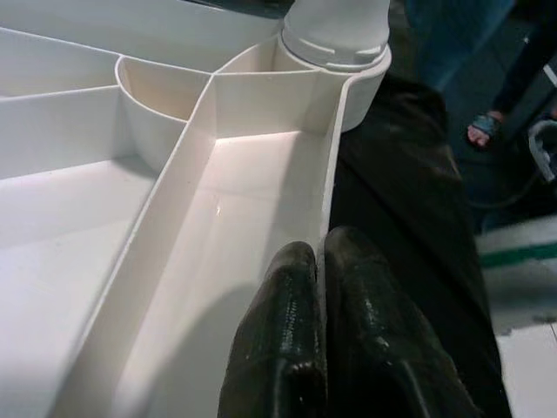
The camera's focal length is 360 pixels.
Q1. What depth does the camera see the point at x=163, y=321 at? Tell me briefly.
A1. Somewhere near 12.0 centimeters.

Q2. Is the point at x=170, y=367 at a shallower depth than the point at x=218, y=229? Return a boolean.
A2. True

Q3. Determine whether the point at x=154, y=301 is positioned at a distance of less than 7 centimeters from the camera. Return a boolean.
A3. False

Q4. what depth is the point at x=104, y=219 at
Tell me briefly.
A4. Depth: 15.1 centimeters.

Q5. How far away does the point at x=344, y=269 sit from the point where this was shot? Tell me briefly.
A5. I'd estimate 7.3 centimeters.

